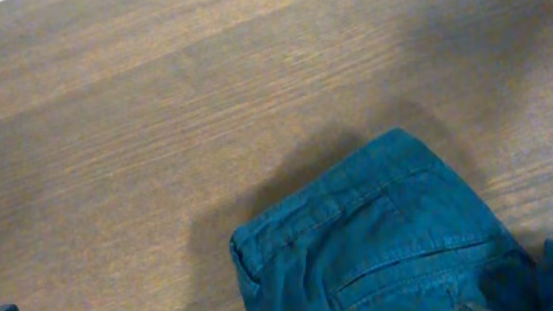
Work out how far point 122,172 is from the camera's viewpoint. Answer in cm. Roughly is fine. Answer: ~38 centimeters
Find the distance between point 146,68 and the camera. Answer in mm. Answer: ~420 millimeters
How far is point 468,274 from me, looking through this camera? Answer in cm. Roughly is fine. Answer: ~30 centimeters
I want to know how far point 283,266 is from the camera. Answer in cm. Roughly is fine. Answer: ~31 centimeters
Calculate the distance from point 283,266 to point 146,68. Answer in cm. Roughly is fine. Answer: ~24 centimeters
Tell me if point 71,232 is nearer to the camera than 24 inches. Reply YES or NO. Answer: YES
